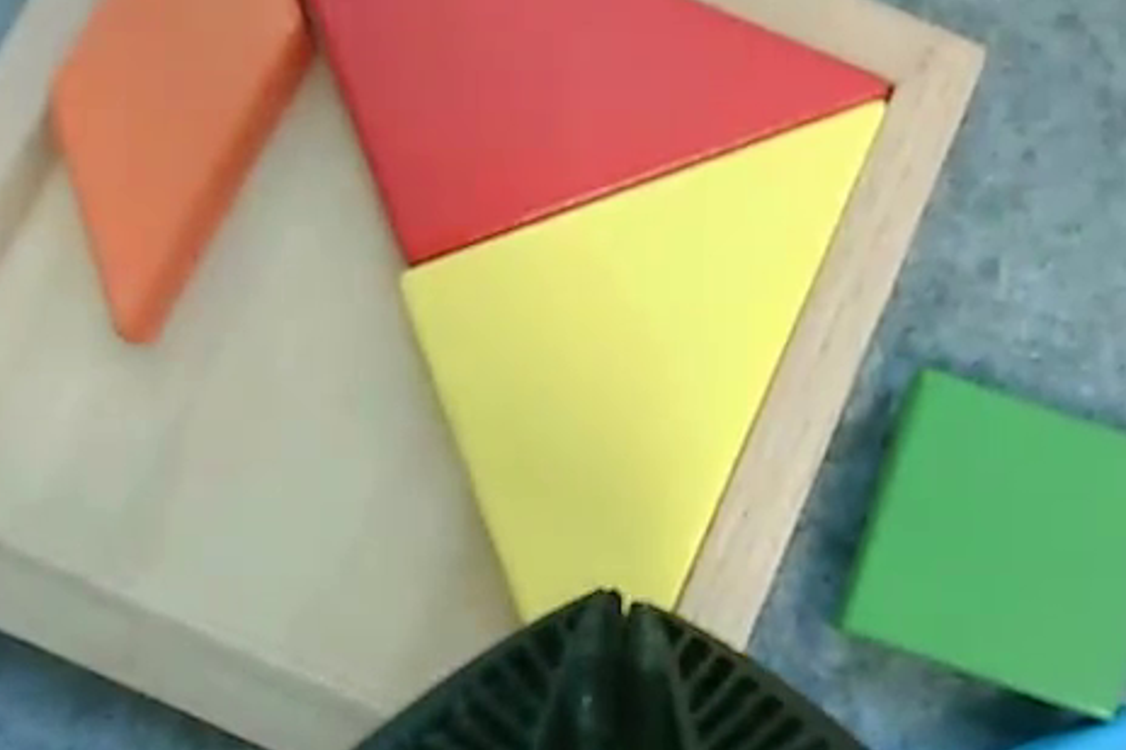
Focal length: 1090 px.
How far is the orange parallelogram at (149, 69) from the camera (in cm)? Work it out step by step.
True size: about 2.7 cm
Endpoints: (80, 29), (265, 136)
Apparent size = sqrt((265 - 80)^2 + (136 - 29)^2) = 214 px
Depth = focal length * true size / apparent size = 1090 * 2.7 / 214 = 13.8 cm
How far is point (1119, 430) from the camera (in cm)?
15.1
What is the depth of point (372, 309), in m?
0.148
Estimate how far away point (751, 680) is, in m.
0.103
